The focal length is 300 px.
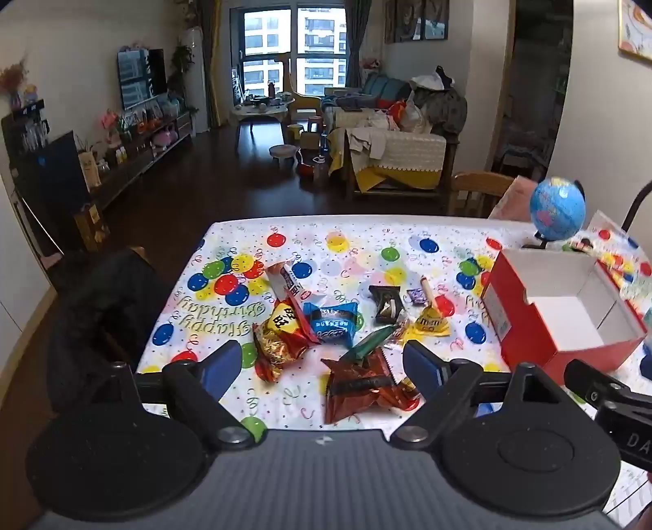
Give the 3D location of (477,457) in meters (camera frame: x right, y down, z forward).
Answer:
(0.031, 0.037, 0.047)

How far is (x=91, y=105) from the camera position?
77.02 inches

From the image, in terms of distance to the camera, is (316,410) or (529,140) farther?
(529,140)

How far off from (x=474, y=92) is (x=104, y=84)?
3.382 m

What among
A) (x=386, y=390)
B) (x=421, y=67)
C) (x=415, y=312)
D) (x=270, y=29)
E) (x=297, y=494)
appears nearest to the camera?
(x=297, y=494)

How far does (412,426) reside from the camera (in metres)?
0.063

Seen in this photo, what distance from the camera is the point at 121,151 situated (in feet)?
7.592

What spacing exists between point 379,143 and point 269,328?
71.70 inches

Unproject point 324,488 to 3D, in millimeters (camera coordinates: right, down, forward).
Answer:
(0, 39, 45)

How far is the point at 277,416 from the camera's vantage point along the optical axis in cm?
34.7

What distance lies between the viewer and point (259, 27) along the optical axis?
3.574m

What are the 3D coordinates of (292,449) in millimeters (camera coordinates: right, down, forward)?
(-6, 37, 55)

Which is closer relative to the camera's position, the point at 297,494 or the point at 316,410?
the point at 297,494

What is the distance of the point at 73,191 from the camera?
1.603m

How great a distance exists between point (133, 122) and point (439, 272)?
11.463ft

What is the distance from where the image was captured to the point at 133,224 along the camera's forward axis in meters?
2.067

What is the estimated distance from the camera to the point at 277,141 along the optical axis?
11.404ft

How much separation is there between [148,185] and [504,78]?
3.306m

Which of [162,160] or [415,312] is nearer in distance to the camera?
[415,312]

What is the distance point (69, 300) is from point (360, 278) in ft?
1.831

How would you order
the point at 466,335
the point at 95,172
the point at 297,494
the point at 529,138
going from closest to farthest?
1. the point at 297,494
2. the point at 466,335
3. the point at 95,172
4. the point at 529,138

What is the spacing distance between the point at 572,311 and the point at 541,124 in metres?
3.872

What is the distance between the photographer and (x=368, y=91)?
3.535 metres
